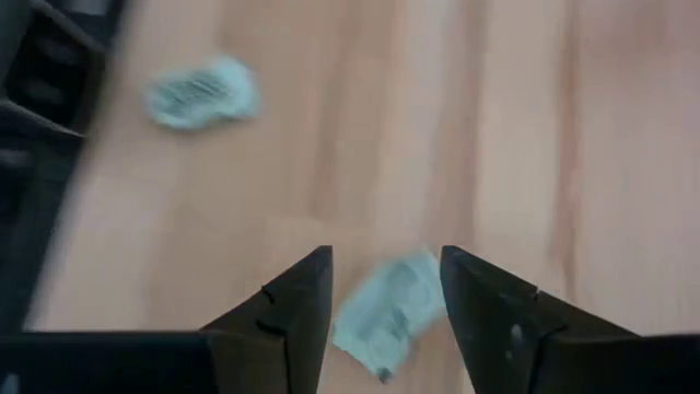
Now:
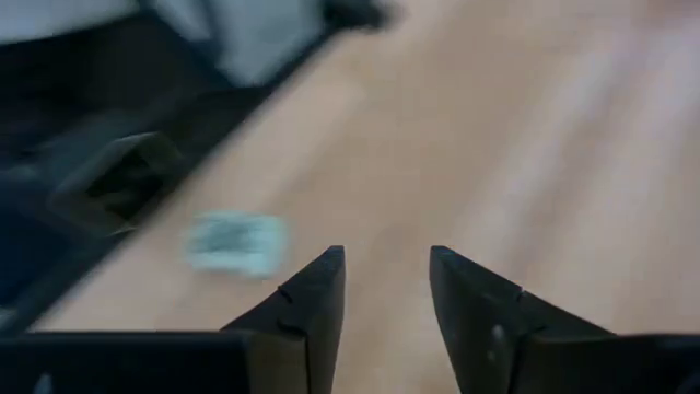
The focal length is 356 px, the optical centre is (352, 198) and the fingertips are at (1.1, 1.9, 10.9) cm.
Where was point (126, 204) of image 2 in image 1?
[59, 100]
